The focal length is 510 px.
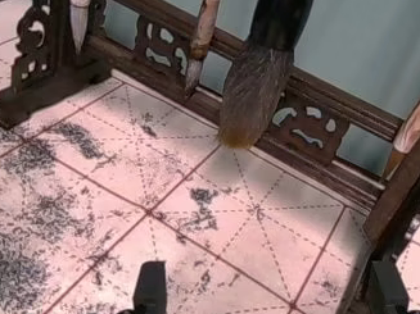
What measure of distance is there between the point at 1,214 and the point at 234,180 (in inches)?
5.65

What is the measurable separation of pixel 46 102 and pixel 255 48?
179 mm

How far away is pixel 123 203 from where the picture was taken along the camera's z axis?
12.25 inches

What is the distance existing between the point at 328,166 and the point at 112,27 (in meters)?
0.237

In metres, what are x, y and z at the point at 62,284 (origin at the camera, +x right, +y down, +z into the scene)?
(-0.074, 0.063, 0.264)

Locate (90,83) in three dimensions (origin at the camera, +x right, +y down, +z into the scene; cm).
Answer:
(-9.0, -5.6, 38.8)

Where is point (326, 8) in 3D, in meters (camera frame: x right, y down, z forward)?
(0.083, -0.106, 0.347)

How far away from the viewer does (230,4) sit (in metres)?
0.378

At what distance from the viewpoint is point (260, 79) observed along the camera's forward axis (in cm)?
24.3

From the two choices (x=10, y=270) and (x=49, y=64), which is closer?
(x=10, y=270)

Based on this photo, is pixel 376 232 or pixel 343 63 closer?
pixel 376 232

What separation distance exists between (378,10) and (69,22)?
0.205 meters

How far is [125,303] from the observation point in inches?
10.35

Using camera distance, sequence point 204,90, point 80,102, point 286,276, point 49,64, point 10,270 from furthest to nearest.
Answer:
point 80,102 → point 49,64 → point 204,90 → point 286,276 → point 10,270

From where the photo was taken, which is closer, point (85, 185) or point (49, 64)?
point (85, 185)

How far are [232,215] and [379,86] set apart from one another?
143 millimetres

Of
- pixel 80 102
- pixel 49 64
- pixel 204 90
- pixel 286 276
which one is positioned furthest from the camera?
pixel 80 102

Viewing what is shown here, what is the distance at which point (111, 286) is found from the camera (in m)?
0.269

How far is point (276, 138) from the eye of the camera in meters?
0.291

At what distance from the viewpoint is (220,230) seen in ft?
1.019

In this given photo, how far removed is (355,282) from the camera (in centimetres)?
30.2

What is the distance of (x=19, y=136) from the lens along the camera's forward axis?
0.337 m

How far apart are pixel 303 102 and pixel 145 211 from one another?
11.5 cm
